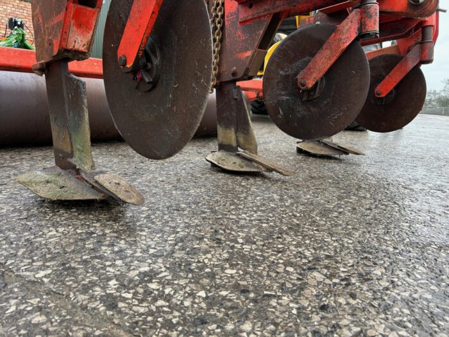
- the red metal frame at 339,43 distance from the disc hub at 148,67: 0.89 meters
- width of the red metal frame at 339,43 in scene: 0.08 meters
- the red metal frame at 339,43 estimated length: 0.45 meters
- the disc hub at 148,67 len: 0.15 meters
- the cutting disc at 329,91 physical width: 0.50 meters
